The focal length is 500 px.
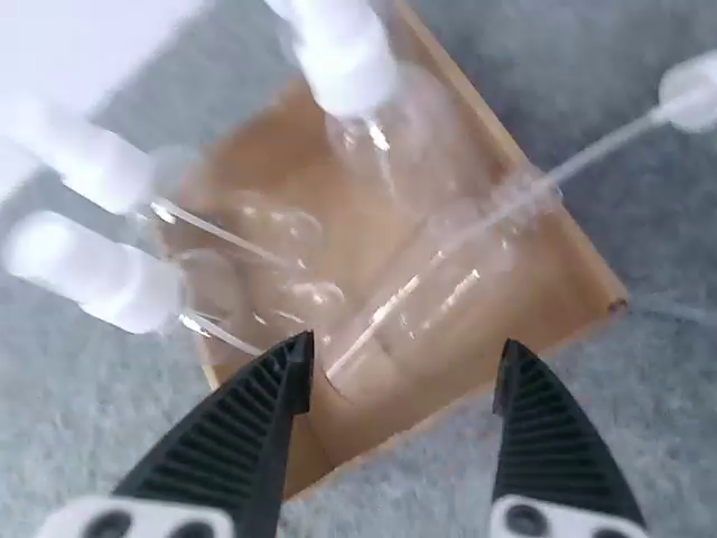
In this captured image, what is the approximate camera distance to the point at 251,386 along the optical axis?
4.23 inches

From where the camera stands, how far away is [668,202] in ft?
0.66

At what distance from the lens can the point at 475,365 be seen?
0.767 ft

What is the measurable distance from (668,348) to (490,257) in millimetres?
79

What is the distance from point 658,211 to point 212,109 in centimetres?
29.0

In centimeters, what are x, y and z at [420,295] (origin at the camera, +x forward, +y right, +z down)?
(24.9, 2.6, 1.3)

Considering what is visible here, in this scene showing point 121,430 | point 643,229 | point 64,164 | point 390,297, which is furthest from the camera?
point 121,430

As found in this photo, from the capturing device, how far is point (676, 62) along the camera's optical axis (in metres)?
0.21

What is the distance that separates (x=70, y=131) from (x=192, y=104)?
0.23 metres

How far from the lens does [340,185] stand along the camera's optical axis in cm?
27.9

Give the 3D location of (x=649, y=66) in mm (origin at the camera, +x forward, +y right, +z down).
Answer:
(214, 119, -86)

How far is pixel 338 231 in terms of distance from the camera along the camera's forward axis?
27.8 centimetres

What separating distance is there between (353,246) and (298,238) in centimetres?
3.4

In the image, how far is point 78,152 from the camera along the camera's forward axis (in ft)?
0.52

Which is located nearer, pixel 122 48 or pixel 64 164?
pixel 64 164

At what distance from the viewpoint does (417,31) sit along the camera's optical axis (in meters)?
0.21

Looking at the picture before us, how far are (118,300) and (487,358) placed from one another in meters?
0.16

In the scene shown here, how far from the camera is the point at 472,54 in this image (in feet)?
0.83

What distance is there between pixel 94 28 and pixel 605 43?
1.041 feet

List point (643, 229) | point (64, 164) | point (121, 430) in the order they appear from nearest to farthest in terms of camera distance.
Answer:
1. point (64, 164)
2. point (643, 229)
3. point (121, 430)

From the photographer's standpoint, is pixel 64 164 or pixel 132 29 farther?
pixel 132 29

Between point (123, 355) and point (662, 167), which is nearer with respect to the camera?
point (662, 167)

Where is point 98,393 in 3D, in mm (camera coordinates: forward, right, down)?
(357, -190, 87)
